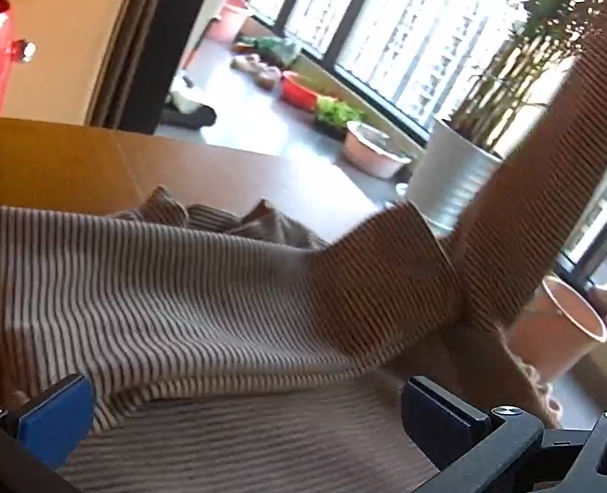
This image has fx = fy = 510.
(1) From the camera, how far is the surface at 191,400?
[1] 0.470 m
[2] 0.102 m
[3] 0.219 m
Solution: 3
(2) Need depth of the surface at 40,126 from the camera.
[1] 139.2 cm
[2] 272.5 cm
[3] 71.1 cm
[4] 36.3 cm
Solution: 4
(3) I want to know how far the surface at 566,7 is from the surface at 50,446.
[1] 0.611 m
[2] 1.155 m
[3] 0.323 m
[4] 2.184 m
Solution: 4
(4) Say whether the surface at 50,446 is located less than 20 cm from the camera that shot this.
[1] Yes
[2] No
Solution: 1
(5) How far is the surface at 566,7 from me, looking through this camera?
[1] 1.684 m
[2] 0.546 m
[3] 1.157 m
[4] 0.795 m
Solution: 1
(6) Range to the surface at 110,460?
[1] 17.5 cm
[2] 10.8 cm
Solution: 1
